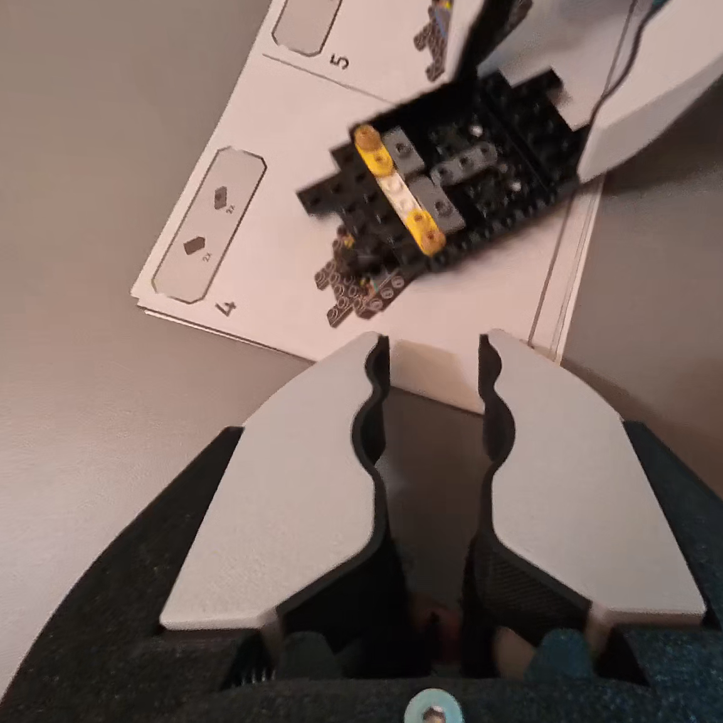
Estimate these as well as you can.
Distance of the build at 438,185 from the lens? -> 16.0 centimeters
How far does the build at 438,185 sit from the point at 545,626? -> 13.2 centimeters
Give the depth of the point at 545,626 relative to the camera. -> 6.5 centimeters
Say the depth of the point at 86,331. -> 16.4 centimeters
